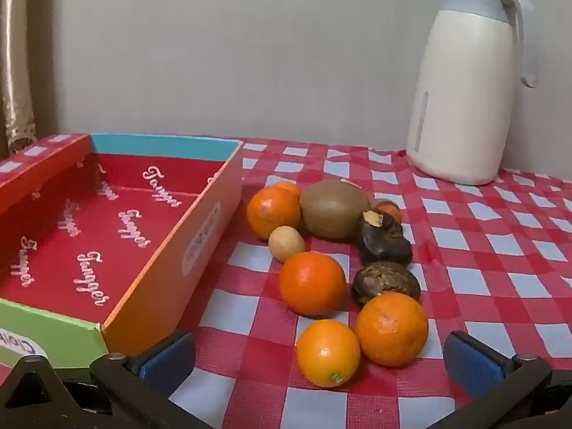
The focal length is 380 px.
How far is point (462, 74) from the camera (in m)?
0.380
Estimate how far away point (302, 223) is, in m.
0.296
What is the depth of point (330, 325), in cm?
18.5
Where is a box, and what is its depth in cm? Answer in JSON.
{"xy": [77, 250], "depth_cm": 25.0}
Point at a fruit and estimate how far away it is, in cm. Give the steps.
Location: (327, 348)
Edges: (304, 330), (351, 377)
Apparent span = sqrt((351 - 304)^2 + (377 - 330)^2) = 66 px
Actual span ≈ 3.3 cm
Distance = focal length * actual span / apparent span = 380 * 3.3 / 66 = 19.0 cm
